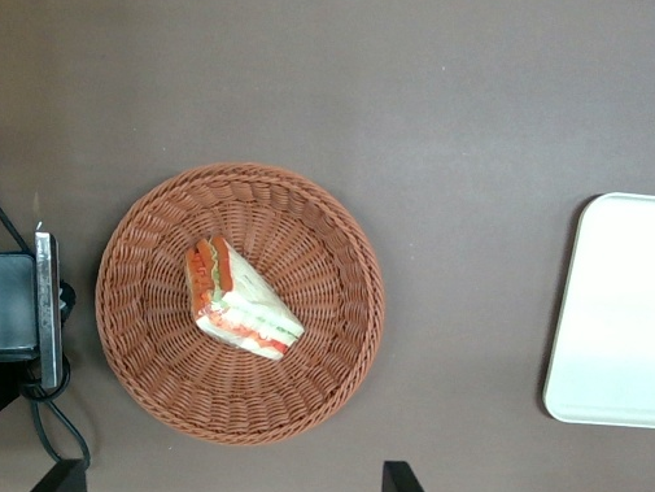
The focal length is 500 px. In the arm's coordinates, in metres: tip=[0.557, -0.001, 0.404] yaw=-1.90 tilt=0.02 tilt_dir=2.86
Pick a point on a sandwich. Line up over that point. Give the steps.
Sandwich: at (243, 304)
Spot straight below the gripper: (260, 303)
Gap right in the picture: about -0.015 m
Gap up in the picture: about 0.002 m
Picture right, in the arm's axes = (cos(yaw), sin(yaw)) = (cos(-1.90), sin(-1.90)) = (-0.323, -0.946)
Picture up, in the arm's axes = (-sin(yaw), cos(yaw)) = (0.946, -0.323)
Move = gap right * picture right + gap up * picture up = -0.015 * (-0.323, -0.946) + 0.002 * (0.946, -0.323) = (0.007, 0.014) m
Goal = tip + move = (0.557, -0.001) + (0.007, 0.014) = (0.564, 0.013) m
Distance to move = sqrt(0.007^2 + 0.014^2) = 0.016 m
Lined up already (within 0.02 m)? 0.016 < 0.02, so yes
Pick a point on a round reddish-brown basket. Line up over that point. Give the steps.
Round reddish-brown basket: at (337, 365)
Spot straight below the gripper: (260, 303)
Gap right in the picture: about 0.080 m
Gap up in the picture: about -0.082 m
Picture right, in the arm's axes = (cos(yaw), sin(yaw)) = (cos(-1.90), sin(-1.90)) = (-0.323, -0.946)
Picture up, in the arm's axes = (-sin(yaw), cos(yaw)) = (0.946, -0.323)
Move = gap right * picture right + gap up * picture up = 0.080 * (-0.323, -0.946) + (-0.082) * (0.946, -0.323) = (-0.103, -0.049) m
Goal = tip + move = (0.557, -0.001) + (-0.103, -0.049) = (0.454, -0.050) m
Distance to move = sqrt((-0.103)^2 + (-0.049)^2) = 0.114 m
Lined up already (within 0.02 m)? 0.114 >= 0.02, so no
